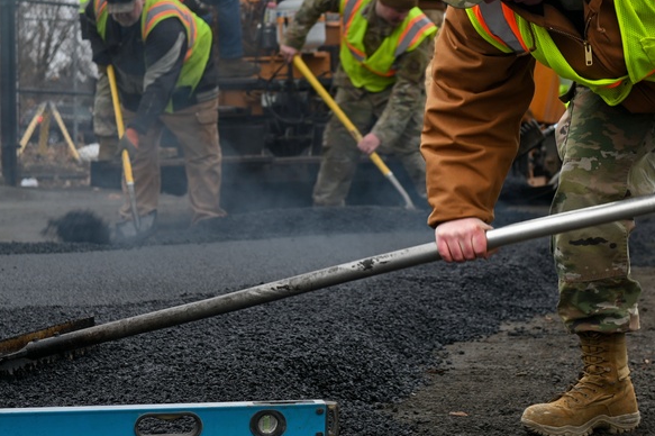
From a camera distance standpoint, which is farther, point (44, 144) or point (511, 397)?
point (44, 144)

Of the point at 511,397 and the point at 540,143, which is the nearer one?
the point at 511,397

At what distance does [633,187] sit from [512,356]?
1346mm

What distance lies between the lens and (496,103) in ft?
10.6

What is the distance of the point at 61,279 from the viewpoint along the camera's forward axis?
19.2ft

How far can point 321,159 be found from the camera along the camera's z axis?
30.9ft

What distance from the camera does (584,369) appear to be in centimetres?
350

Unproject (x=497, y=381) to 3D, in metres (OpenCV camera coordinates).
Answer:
(0.56, 0.54, 4.14)

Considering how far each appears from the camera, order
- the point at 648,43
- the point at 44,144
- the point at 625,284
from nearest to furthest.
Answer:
1. the point at 648,43
2. the point at 625,284
3. the point at 44,144

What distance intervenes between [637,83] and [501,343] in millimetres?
1963

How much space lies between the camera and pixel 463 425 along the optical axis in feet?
11.7

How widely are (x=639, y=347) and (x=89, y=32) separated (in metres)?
5.11

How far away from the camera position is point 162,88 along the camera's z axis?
26.9 feet

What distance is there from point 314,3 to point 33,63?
6.97 m

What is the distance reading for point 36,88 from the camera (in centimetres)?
1464

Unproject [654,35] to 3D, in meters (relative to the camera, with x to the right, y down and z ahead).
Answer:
(0.76, -0.42, 2.86)

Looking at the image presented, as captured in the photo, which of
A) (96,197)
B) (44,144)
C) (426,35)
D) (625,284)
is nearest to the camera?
(625,284)

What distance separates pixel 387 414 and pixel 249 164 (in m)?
6.10

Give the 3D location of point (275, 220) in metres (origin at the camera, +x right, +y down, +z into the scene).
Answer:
(-0.34, 0.02, 8.25)

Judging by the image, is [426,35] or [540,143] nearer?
[426,35]

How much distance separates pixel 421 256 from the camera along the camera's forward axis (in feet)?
9.94

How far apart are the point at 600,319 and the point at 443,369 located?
104cm

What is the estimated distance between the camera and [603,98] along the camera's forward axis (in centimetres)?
319
